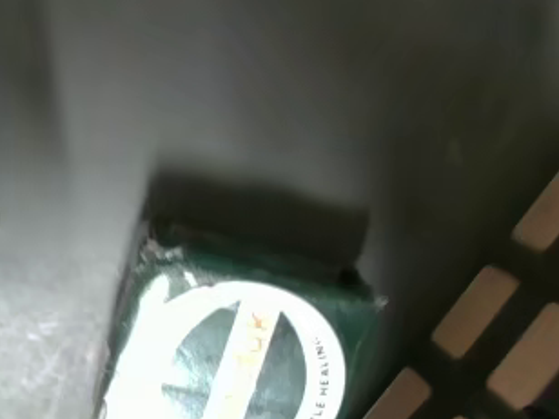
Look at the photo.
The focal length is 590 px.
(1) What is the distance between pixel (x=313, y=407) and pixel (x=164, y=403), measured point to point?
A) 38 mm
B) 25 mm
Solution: A
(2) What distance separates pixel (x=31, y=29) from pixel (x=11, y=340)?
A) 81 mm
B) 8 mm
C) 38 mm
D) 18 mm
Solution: A
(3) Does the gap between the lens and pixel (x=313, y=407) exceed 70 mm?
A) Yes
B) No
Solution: A
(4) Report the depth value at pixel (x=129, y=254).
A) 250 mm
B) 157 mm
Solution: B
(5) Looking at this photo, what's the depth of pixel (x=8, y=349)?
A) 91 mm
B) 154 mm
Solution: B
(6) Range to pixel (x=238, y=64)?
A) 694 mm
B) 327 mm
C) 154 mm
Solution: C
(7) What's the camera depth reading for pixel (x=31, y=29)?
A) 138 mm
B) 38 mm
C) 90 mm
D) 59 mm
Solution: A
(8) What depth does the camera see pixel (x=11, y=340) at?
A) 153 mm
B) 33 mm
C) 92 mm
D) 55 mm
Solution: A
